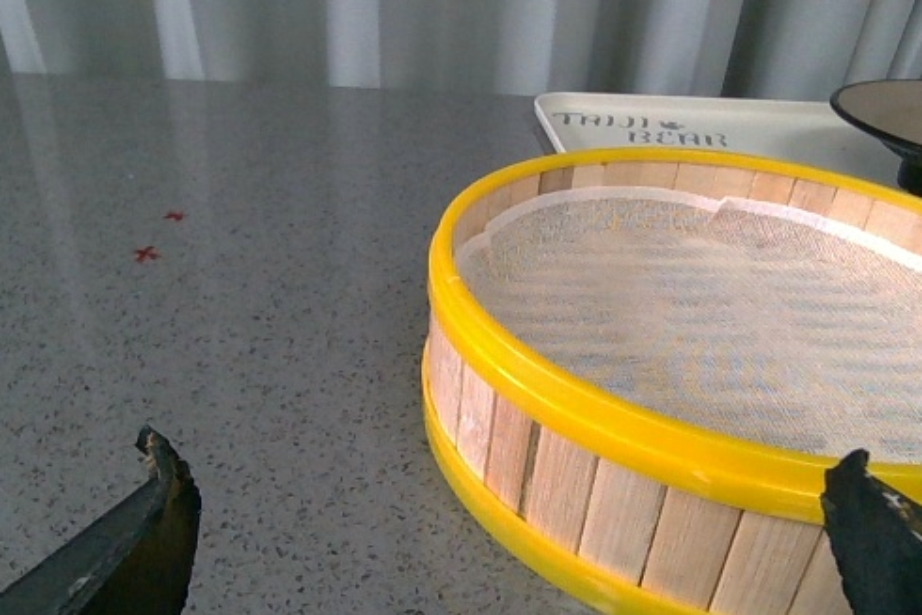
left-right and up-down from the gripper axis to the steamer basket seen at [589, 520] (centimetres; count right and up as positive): +3.2, -7.3
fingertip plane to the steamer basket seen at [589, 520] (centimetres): 7.0
